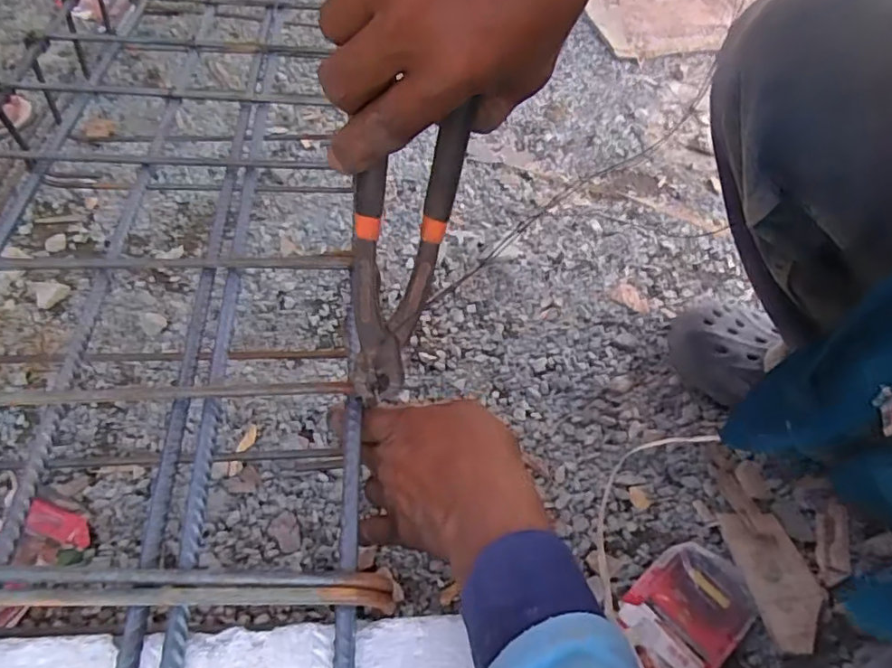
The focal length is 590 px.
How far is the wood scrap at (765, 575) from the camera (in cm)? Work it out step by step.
Opposite edges: (736, 512), (808, 655)
Real size ≈ 12.9 cm
Size in the image = √((808 − 736)² + (655 − 512)²) = 160 px
Depth = focal length × real size / size in the image = 590 × 12.9 / 160 = 47.6 cm
